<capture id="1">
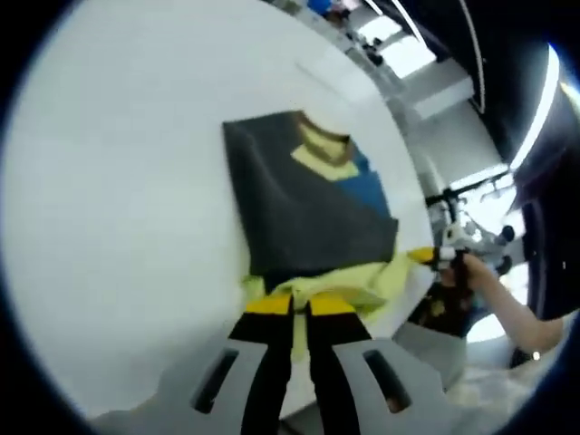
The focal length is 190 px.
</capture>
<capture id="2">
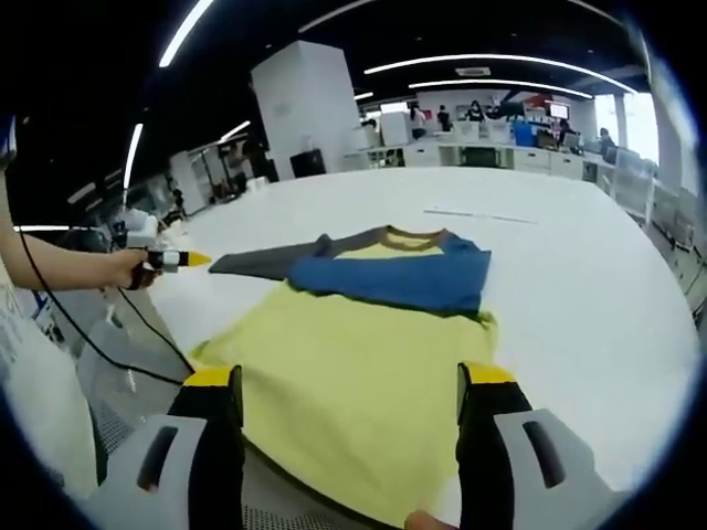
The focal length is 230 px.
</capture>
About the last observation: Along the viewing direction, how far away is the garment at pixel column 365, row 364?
231 millimeters
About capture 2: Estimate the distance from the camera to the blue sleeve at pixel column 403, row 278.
331 millimeters
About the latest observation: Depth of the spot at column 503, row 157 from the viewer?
2362 millimeters
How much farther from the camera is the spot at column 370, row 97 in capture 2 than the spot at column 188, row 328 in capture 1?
5414 millimeters
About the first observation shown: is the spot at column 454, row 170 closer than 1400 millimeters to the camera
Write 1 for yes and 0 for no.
0
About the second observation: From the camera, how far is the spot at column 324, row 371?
232 millimeters
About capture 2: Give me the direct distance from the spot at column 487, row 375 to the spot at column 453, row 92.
7515 millimeters
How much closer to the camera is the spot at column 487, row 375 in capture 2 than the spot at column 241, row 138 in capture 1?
93 millimeters
